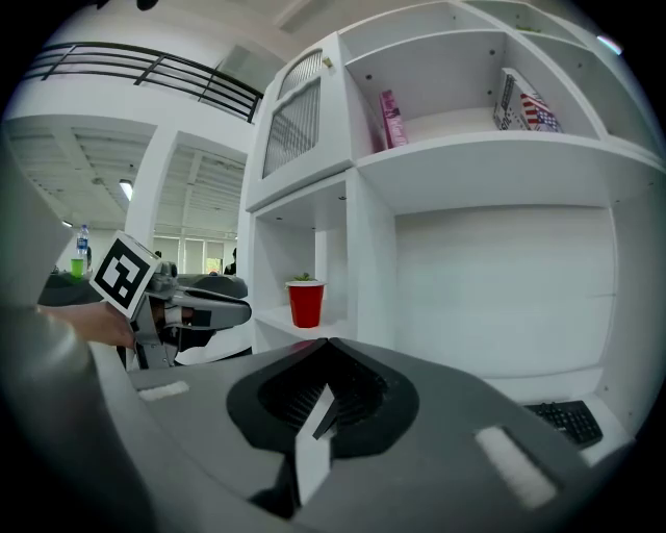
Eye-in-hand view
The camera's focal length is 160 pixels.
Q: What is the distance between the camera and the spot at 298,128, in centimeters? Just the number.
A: 26.2
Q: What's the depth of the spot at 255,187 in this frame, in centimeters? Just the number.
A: 33.0
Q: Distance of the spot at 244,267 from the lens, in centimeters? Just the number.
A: 115.2
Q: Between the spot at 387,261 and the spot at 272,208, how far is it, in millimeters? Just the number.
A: 261
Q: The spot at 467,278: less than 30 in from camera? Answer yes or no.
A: yes
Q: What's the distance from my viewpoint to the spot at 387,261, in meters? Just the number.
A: 0.298
